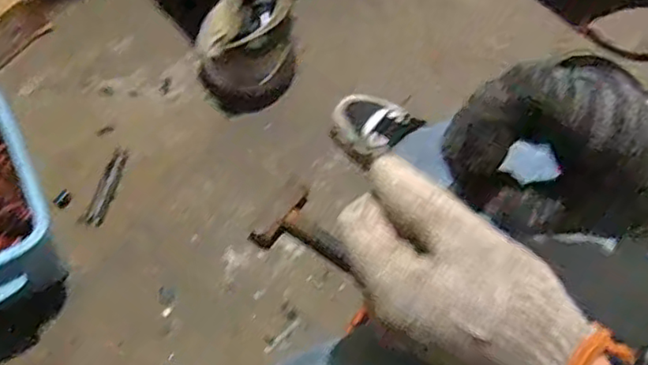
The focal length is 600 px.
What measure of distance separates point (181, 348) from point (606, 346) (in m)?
0.615

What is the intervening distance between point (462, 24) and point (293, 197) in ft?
1.389

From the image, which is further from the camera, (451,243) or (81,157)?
(81,157)

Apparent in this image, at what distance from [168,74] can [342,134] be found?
31.1 centimetres

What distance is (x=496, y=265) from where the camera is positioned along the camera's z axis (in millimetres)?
267

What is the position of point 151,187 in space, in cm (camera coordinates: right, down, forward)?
(-25.7, 0.8, 87.5)

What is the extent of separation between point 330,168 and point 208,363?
0.327 metres

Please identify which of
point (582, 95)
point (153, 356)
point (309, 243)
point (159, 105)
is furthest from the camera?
point (159, 105)

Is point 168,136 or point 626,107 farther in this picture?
point 168,136

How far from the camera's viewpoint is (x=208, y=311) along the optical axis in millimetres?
802

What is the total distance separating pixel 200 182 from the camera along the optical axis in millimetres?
889

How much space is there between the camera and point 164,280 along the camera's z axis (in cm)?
81.5

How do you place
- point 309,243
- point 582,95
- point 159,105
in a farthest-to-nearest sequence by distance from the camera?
point 159,105
point 309,243
point 582,95

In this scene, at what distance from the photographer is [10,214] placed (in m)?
0.721

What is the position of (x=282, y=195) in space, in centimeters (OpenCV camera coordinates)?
(-6.1, 1.9, 88.2)

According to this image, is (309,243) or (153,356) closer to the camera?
(153,356)

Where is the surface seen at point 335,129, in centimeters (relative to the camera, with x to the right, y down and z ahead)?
(1.6, -8.1, 91.5)

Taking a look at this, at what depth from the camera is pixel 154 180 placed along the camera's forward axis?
88.0cm

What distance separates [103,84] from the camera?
0.949 metres

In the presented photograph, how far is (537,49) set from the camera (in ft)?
3.330

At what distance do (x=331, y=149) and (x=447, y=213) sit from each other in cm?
64.1

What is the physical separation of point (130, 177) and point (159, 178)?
0.043m

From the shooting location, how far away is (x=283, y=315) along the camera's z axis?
2.636 feet
